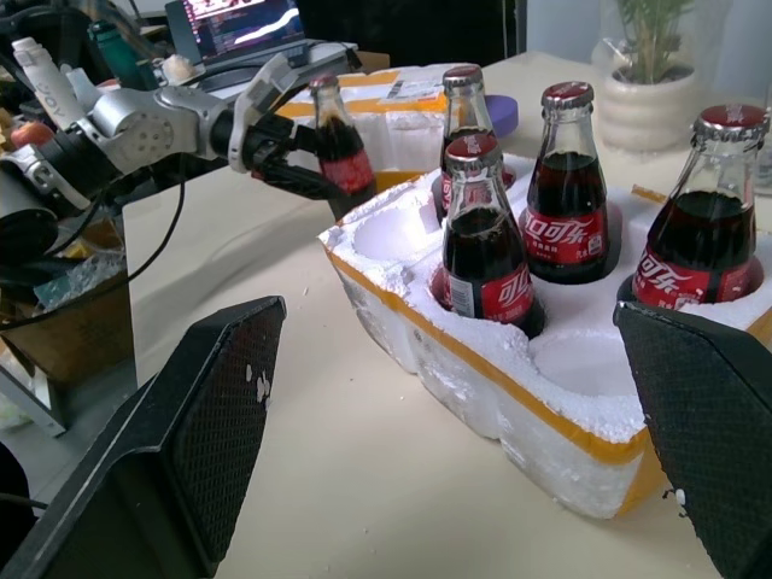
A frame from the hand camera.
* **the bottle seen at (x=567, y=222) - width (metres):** 0.04
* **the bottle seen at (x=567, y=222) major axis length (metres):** 0.12
